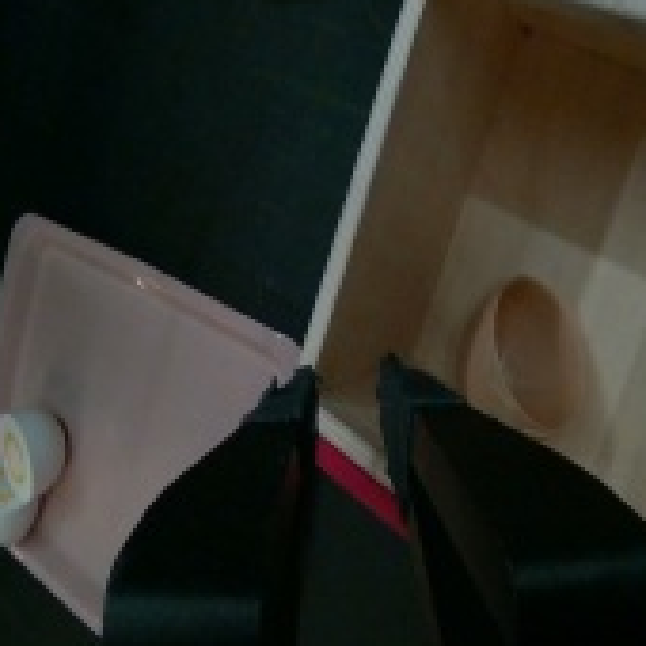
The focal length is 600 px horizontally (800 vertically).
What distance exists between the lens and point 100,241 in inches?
13.05

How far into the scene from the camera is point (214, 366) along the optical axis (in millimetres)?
291

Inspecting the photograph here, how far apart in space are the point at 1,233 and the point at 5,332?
0.050 metres

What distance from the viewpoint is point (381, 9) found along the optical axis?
0.816 ft

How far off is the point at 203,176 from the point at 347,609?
0.553 ft

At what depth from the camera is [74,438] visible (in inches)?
13.54

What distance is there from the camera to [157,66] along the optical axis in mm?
312

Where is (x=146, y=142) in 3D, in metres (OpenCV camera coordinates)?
(-0.094, -0.072, 0.316)

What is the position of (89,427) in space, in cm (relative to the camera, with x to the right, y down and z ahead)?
(-13.3, 4.5, 33.7)

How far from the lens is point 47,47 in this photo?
1.174ft

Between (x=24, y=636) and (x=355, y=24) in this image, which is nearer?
(x=355, y=24)

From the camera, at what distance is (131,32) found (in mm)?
323

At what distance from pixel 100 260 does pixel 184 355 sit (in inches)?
2.86

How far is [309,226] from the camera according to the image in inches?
10.39

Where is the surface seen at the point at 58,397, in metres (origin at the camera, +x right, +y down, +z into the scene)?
(-0.157, 0.033, 0.350)

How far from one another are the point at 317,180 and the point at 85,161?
156mm

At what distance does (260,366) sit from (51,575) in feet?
0.601

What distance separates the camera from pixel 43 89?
14.14 inches
